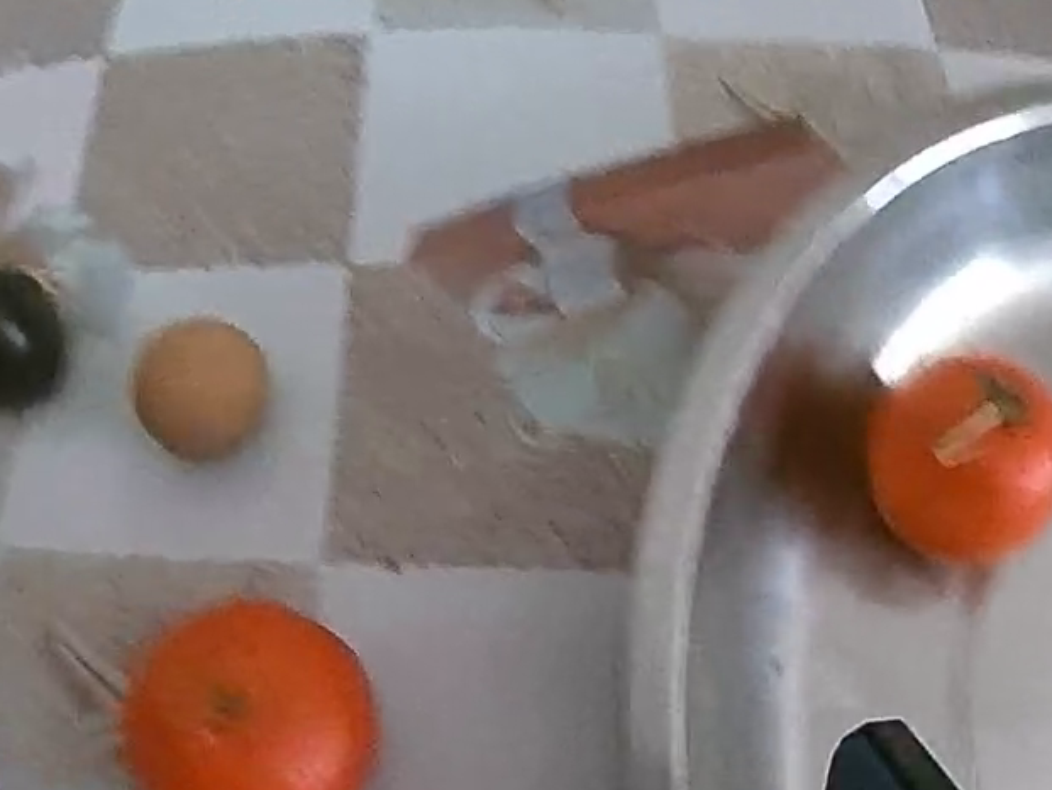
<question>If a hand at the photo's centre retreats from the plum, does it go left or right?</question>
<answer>right</answer>
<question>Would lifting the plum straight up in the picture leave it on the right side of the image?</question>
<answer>no</answer>
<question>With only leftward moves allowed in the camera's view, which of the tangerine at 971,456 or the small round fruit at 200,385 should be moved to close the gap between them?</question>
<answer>the tangerine</answer>
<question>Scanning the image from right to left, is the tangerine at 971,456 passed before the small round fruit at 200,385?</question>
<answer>yes</answer>
